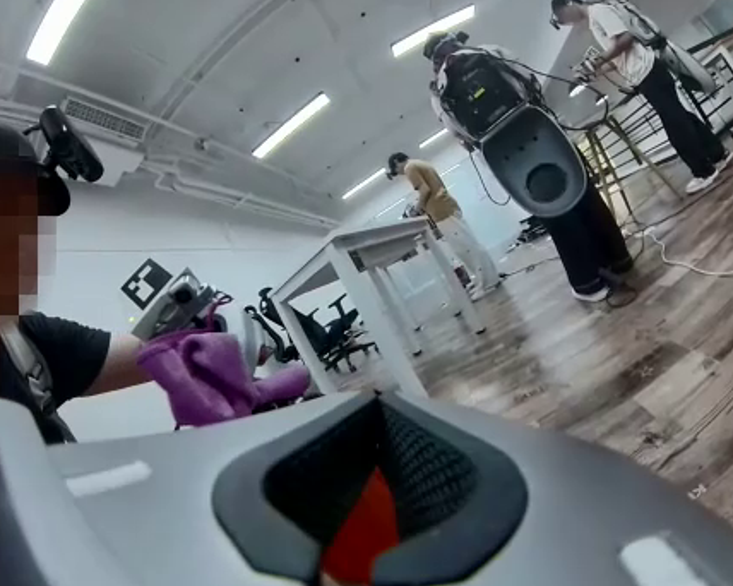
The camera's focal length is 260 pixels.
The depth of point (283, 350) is 11.0 ft.
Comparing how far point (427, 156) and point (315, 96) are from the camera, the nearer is point (315, 96).
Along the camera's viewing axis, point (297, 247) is 17.2 ft out.
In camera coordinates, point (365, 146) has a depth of 18.1 ft.
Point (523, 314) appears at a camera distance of 4.1 ft.
